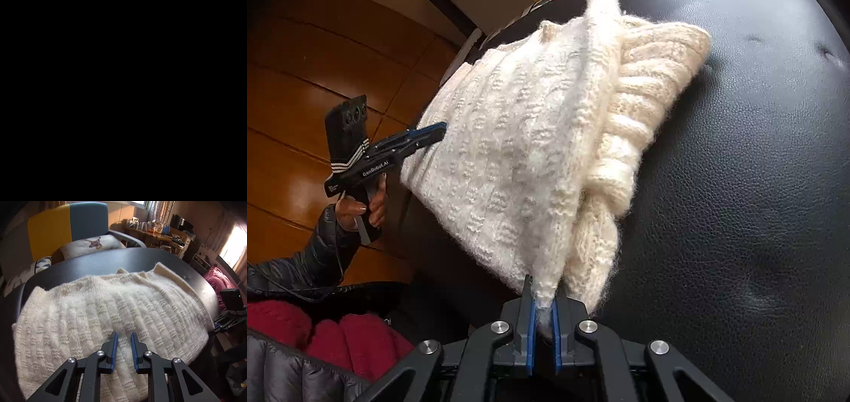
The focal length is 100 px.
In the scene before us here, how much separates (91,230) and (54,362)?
3.130 ft

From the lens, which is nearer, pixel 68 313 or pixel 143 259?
pixel 68 313

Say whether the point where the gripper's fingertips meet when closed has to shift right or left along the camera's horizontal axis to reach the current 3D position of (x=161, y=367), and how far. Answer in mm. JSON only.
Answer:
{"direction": "right", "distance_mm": 30}

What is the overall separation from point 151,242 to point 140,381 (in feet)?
4.01

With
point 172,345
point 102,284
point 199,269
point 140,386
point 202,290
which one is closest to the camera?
point 140,386

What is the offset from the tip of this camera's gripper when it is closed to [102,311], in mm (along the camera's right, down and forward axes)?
(-32, -32, 15)

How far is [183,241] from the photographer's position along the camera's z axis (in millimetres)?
1276

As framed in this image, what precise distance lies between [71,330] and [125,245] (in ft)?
2.81

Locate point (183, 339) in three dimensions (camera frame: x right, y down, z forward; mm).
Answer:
(109, 54, 139)

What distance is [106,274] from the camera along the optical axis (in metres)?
0.27

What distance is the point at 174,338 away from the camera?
13.6 centimetres

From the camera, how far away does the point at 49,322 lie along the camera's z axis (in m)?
0.12

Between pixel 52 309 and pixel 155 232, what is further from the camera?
pixel 155 232

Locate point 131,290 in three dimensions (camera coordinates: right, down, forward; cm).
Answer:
(1.7, -3.7, 18.2)

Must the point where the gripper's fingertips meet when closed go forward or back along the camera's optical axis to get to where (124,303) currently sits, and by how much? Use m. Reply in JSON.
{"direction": "forward", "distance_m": 0.023}

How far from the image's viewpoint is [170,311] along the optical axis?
0.523 ft

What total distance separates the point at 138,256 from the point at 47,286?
37.8cm

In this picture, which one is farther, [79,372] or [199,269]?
[199,269]

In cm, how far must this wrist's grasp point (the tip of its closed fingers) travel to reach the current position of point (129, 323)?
1.8

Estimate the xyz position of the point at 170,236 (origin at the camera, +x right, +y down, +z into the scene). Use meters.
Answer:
(0.803, -1.231, 1.124)

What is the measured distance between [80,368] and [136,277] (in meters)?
0.21

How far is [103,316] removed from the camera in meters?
0.14

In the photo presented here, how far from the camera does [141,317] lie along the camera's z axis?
14.4 cm

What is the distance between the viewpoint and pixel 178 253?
4.720 feet

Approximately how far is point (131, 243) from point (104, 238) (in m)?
0.24

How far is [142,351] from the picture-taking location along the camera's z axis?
3.30 inches

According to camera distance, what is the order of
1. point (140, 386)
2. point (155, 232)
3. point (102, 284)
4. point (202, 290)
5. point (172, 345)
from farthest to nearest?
point (155, 232), point (202, 290), point (102, 284), point (172, 345), point (140, 386)
